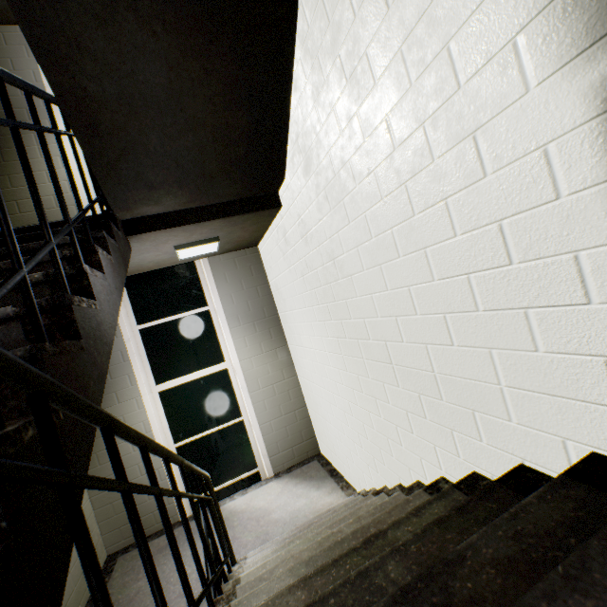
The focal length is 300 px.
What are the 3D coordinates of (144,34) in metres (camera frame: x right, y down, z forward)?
(-0.89, -1.51, 1.71)

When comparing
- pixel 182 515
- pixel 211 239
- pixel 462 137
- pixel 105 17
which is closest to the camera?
pixel 462 137

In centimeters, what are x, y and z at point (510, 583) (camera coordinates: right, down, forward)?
(49, 66, 71)

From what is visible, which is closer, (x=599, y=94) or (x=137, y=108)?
(x=599, y=94)

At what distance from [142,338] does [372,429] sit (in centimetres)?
335

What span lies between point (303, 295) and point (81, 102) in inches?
92.0

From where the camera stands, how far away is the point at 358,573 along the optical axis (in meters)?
1.04

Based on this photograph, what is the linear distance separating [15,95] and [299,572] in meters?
5.94

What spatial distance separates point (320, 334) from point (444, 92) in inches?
94.1

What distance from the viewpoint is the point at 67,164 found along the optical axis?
1.78 meters

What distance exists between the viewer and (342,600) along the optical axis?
0.97 metres

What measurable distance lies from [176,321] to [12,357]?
161 inches

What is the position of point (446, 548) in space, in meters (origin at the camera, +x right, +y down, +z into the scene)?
(0.49, 0.84, 1.04)

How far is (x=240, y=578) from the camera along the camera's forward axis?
2.03m

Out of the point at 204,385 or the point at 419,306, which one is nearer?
the point at 419,306

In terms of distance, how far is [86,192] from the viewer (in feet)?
6.75

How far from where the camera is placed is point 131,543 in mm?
3889

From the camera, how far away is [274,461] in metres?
4.52

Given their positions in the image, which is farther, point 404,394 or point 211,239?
point 211,239

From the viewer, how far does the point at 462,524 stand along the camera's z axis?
3.65 feet

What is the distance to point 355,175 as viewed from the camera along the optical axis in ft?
6.06

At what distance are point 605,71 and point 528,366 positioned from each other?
0.92 metres

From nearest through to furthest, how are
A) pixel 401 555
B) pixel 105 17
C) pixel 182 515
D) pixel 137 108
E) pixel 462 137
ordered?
pixel 401 555, pixel 462 137, pixel 182 515, pixel 105 17, pixel 137 108
